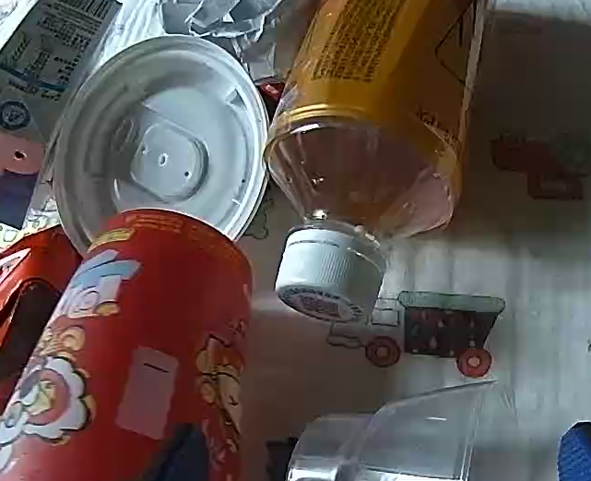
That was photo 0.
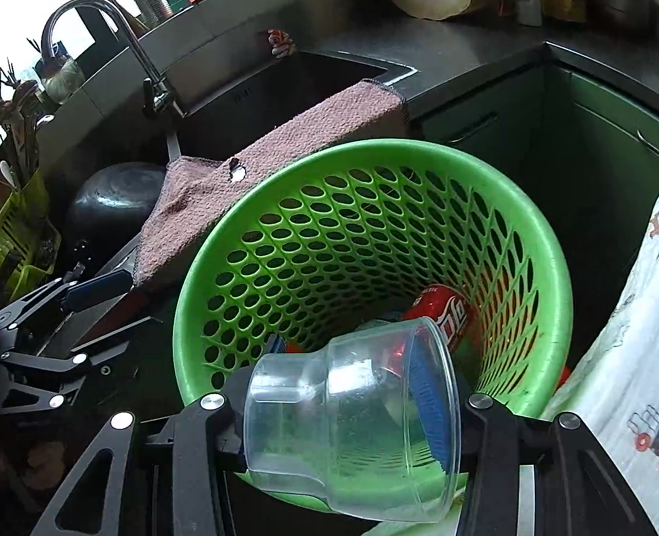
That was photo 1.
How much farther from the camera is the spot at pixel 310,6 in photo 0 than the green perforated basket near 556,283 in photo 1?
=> 69 millimeters.
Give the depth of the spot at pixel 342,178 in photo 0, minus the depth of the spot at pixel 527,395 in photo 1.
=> 47 millimeters.
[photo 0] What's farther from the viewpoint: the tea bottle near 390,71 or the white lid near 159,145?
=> The white lid.
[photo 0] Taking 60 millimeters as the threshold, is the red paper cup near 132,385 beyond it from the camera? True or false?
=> True.
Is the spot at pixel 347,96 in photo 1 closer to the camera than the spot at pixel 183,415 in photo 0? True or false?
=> False.
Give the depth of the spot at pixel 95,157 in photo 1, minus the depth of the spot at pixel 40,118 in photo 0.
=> 384 millimeters.
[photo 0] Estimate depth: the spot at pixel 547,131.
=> Roughly 213 millimeters.
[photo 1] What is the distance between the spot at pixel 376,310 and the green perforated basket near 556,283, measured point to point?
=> Roughly 292 millimeters.
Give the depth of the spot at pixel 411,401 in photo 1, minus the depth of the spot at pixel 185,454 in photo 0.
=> -25 millimeters.
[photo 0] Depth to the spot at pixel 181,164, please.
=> Roughly 216 millimeters.
